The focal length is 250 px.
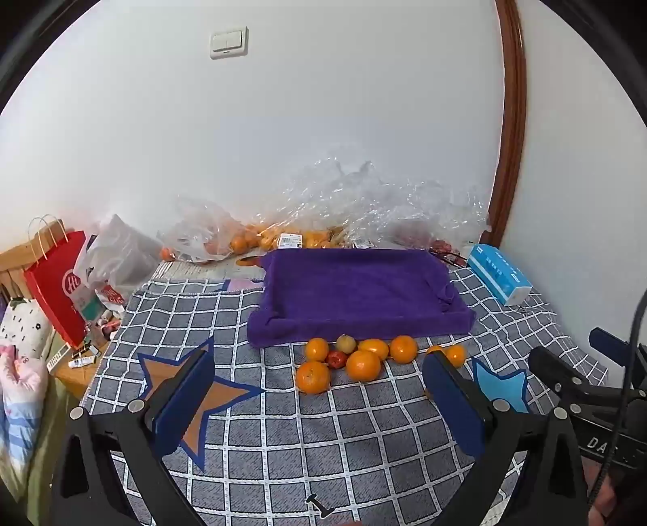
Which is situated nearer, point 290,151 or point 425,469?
point 425,469

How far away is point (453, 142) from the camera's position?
21.17 inches

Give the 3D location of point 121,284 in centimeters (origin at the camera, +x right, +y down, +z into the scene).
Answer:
(-49.5, 0.8, 47.8)

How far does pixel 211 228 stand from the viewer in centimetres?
42.9

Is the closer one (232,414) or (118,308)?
(232,414)

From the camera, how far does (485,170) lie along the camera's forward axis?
0.585 m

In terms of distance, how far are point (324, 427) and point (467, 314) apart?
11.24 inches

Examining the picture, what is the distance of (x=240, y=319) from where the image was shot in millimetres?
379

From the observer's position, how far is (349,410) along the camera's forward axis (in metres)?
0.263

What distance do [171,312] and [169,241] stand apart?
0.406 ft

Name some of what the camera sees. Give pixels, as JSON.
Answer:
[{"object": "thin black cable", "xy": [623, 389]}]

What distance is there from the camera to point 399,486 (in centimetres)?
18.3

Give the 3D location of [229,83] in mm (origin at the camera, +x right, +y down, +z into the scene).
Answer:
(-207, -454, 407)

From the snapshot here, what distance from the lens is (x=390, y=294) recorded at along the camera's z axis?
445 millimetres

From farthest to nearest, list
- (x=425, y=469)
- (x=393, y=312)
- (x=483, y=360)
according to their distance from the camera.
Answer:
(x=393, y=312), (x=483, y=360), (x=425, y=469)

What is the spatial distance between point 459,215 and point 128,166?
903 millimetres

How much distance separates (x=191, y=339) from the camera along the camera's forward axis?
13.36 inches

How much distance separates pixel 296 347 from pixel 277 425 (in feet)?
0.399
